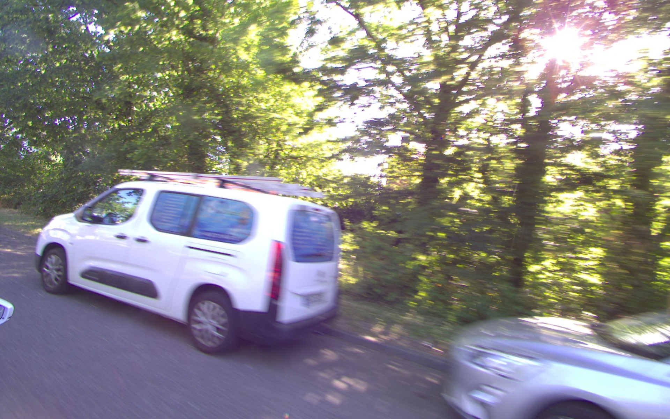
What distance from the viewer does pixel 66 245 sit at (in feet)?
15.9

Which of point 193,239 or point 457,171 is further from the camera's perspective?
point 457,171

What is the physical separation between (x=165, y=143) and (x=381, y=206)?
6.27m

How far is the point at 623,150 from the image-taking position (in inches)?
166

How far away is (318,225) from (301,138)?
9.61 ft

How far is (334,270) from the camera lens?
4536 mm

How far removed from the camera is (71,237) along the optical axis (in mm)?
4796

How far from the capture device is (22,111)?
965 cm

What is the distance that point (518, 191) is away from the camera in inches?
208

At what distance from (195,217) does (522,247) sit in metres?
5.06

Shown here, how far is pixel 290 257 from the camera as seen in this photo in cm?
364

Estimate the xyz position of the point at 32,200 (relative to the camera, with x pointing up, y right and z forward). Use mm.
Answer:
(663, -11428, 12929)

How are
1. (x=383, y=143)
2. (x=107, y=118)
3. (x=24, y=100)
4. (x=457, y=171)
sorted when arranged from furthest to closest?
(x=107, y=118) → (x=24, y=100) → (x=383, y=143) → (x=457, y=171)

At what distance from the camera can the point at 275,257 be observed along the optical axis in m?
3.49

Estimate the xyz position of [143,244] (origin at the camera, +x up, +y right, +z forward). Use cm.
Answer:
(-30, -235, 420)

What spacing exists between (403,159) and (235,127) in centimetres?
459

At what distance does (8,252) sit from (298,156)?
30.3 feet

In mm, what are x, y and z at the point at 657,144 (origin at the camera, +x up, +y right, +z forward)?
(838, 3768, 4035)

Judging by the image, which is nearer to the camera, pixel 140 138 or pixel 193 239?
pixel 193 239

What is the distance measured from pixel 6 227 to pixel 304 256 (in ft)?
37.2

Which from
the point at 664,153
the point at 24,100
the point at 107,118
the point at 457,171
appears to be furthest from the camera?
the point at 107,118

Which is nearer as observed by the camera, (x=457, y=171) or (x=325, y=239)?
(x=325, y=239)

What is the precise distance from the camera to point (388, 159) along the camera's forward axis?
24.8ft
